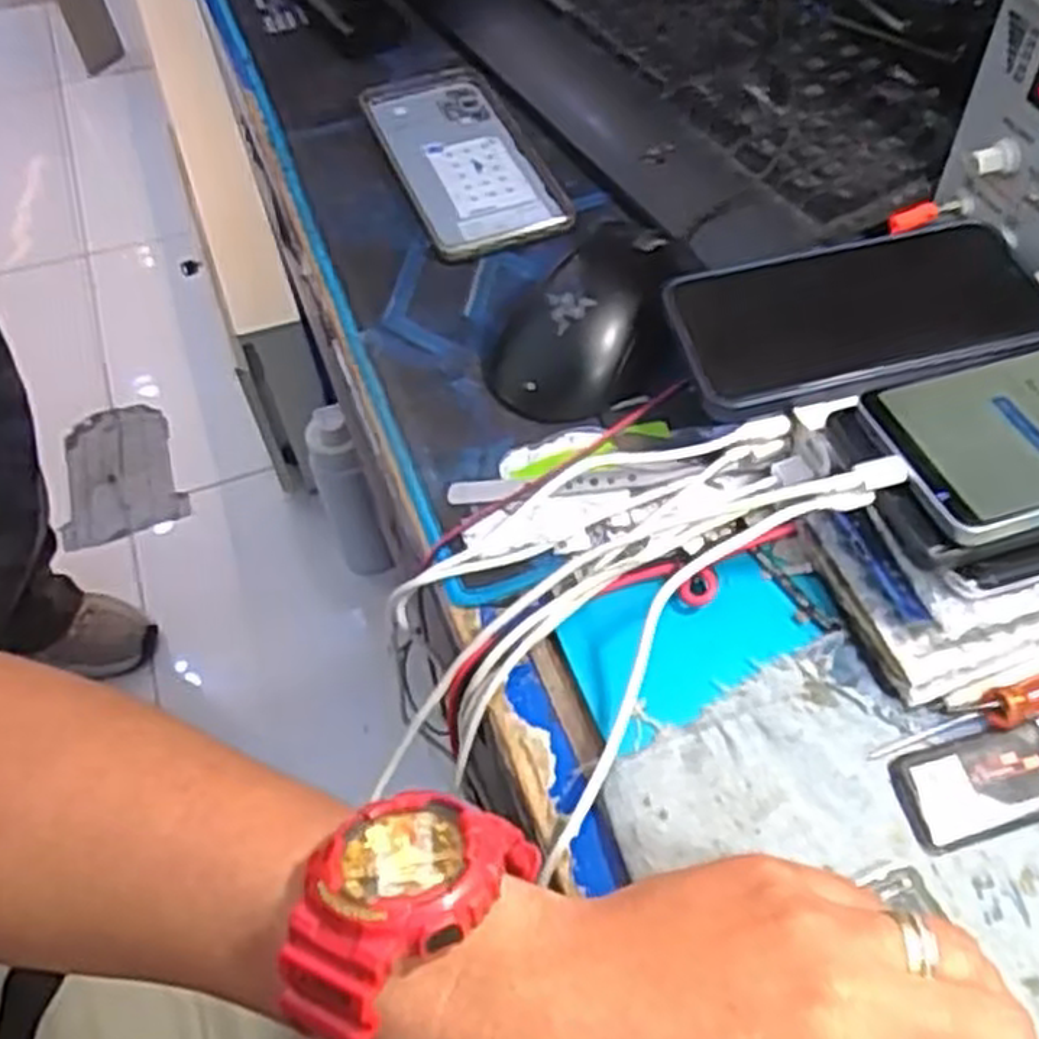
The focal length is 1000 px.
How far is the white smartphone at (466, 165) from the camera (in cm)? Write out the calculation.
Opposite edges: (423, 76), (512, 247)
True size across the view ≈ 11.0 cm
Apparent size = √((512 - 423)² + (247 - 76)²) = 193 px
Distance = focal length × true size / apparent size = 1000 × 11.0 / 193 = 57.0 cm
